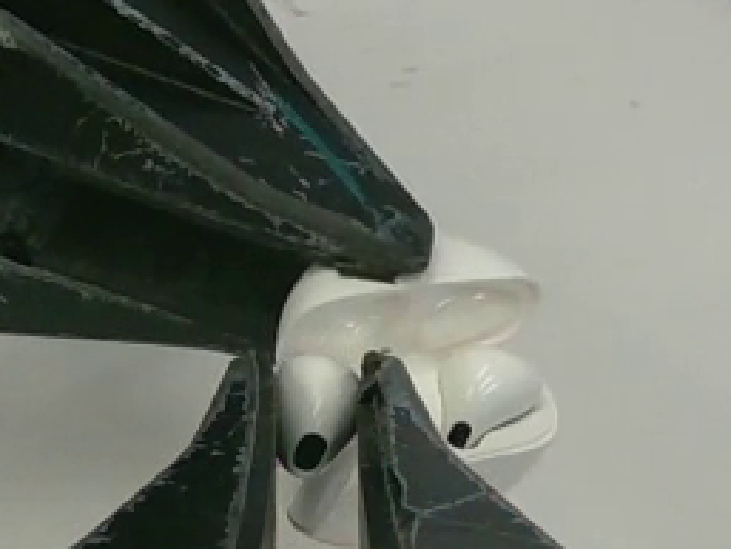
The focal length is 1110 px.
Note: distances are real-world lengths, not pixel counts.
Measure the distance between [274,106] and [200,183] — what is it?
0.024 m

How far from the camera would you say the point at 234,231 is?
0.170 m

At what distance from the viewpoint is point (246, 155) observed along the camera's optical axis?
17.3cm

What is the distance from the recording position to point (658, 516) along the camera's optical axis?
37.0 cm

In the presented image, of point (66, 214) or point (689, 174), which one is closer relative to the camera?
point (66, 214)

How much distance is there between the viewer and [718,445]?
1.311 ft

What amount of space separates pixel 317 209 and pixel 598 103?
1.263 feet

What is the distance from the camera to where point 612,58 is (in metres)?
0.561

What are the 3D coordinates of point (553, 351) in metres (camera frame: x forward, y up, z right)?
(0.409, -0.028, 0.068)

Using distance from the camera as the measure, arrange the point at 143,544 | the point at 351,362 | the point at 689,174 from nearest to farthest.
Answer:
the point at 143,544, the point at 351,362, the point at 689,174

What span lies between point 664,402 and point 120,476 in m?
0.198

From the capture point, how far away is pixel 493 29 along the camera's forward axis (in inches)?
21.68

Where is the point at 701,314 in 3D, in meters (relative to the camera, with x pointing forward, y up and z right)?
(0.445, -0.016, 0.133)

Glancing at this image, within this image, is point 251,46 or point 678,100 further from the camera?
point 678,100

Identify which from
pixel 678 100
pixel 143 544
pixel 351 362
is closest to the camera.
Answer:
pixel 143 544

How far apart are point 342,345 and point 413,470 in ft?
0.237

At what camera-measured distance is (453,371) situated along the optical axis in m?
0.181

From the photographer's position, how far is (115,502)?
32.1cm

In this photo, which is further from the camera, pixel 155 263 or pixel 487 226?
pixel 487 226

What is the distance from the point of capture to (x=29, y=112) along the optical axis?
0.160 meters

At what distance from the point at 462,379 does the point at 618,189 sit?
0.326 meters

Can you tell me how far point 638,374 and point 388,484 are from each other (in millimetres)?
331

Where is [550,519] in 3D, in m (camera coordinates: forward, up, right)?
(0.358, -0.078, 0.059)
